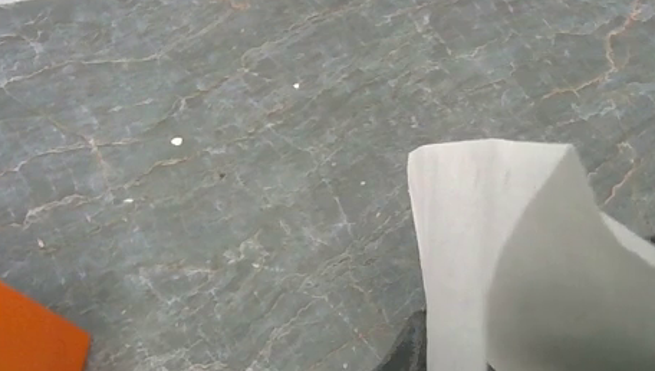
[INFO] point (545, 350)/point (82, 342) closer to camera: point (545, 350)
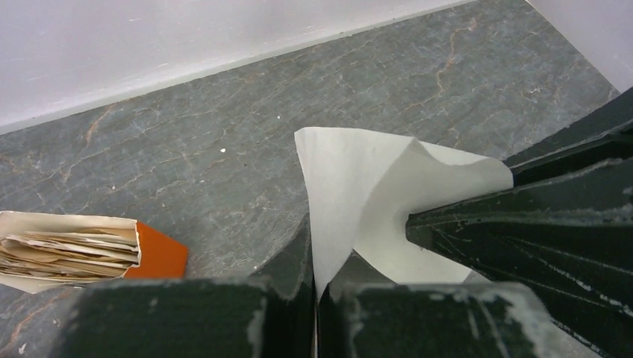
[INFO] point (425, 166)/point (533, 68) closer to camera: point (425, 166)
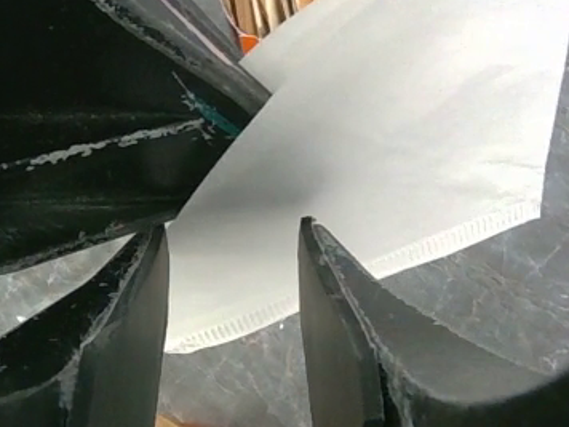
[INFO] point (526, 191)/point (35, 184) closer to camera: point (35, 184)
